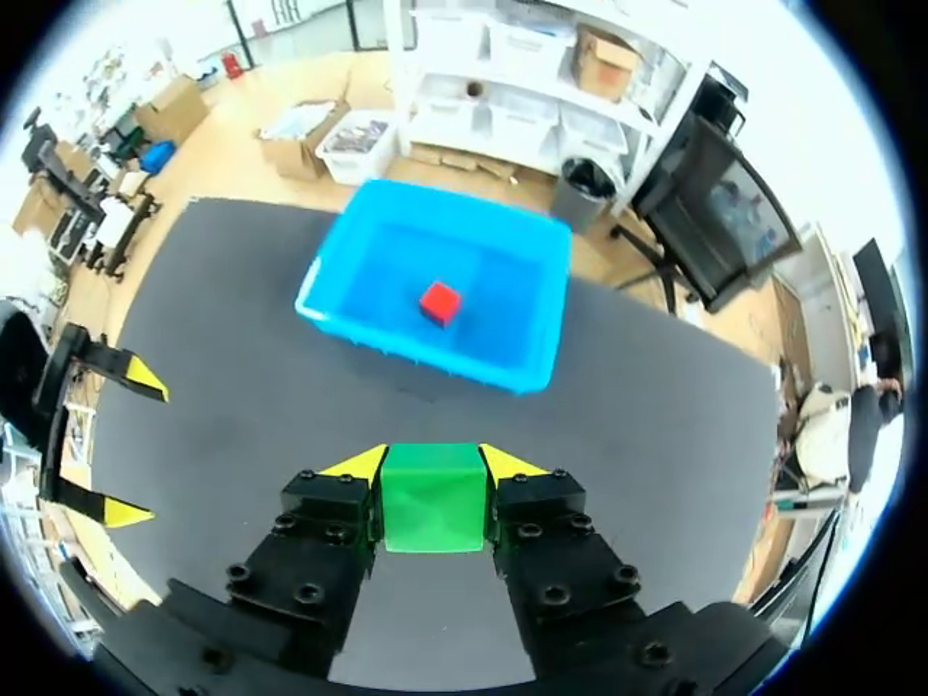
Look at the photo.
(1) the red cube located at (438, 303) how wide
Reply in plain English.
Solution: Just about 35 millimetres.
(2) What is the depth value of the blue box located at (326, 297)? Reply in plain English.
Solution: Approximately 289 millimetres.
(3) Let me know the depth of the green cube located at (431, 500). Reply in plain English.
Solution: The camera is 88 millimetres from the green cube located at (431, 500).
